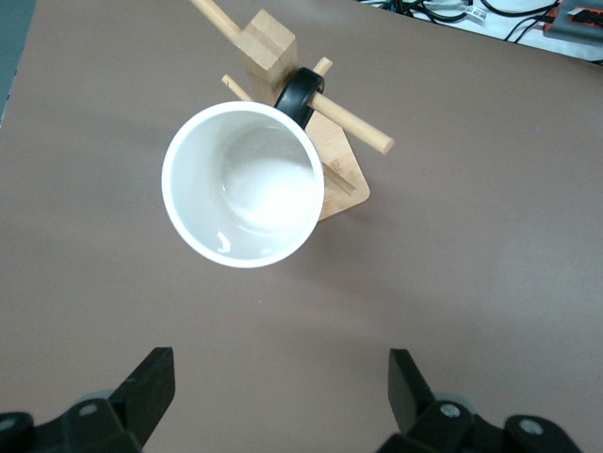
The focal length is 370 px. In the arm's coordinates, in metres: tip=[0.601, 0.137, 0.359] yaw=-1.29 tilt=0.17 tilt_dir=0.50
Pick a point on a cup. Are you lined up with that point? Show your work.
Cup: at (243, 179)
Going straight down, the gripper lands at: (308, 294)
Offset right in the picture ≈ -0.040 m
Offset up in the picture ≈ 0.111 m
Picture right, in the arm's axes = (cos(yaw), sin(yaw)) = (cos(-1.29), sin(-1.29)) = (0.277, -0.961)
Picture up, in the arm's axes = (-sin(yaw), cos(yaw)) = (0.961, 0.277)
Move = offset right × picture right + offset up × picture up = -0.040 × (0.277, -0.961) + 0.111 × (0.961, 0.277) = (0.096, 0.069) m
New position = tip + move = (0.601, 0.137) + (0.096, 0.069) = (0.697, 0.206) m
Length of the move = √(0.096² + 0.069²) = 0.118 m
Lined up (within 0.02 m)? 0.118 ≥ 0.02, so no
